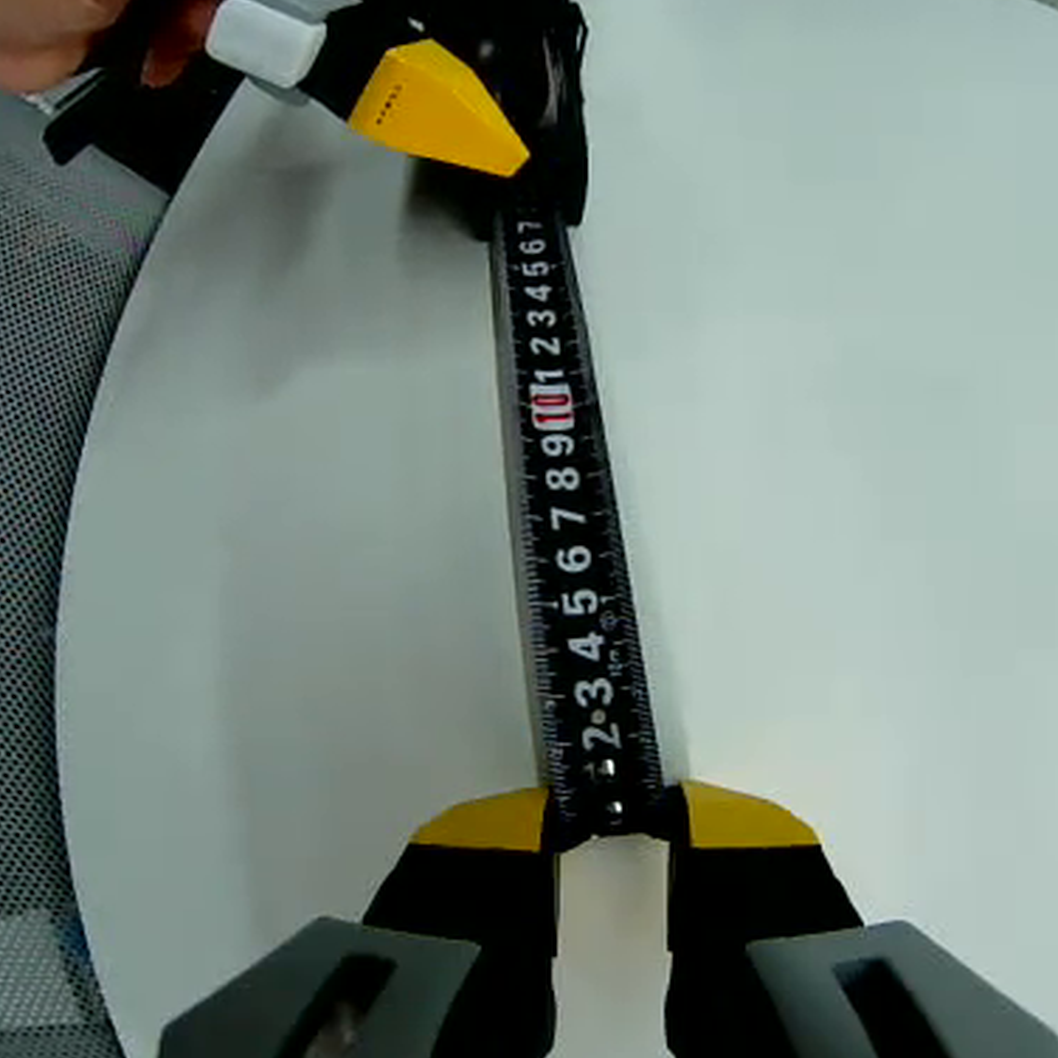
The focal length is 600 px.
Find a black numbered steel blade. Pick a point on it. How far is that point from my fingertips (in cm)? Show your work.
Where the fingertips would meet: at (631, 762), depth ≈ 12.5 cm
Black numbered steel blade: at (595, 718), depth ≈ 10.8 cm
Ahead = object depth − fingertip depth = 10.8 − 12.5 = -1.7 cm
Right of the fingertips ≈ -0.8 cm
Down from the fingertips ≈ -1.8 cm
Total distance = √(ahead² + right² + down²) = √((-1.7)² + (-0.8)² + (-1.8)²) = 2.6 cm
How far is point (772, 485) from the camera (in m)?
0.147
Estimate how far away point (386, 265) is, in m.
0.179
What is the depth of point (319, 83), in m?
0.126
